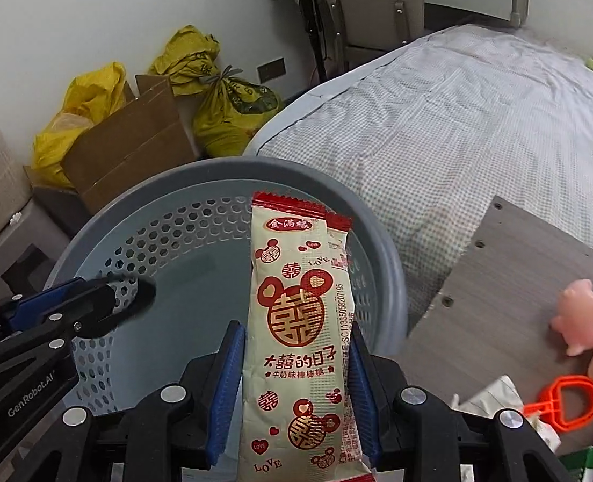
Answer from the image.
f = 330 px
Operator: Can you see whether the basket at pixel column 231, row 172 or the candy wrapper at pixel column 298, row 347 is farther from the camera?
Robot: The basket.
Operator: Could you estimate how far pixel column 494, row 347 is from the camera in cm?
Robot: 16.4 cm.
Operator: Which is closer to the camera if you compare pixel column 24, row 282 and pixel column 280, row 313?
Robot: Pixel column 280, row 313.
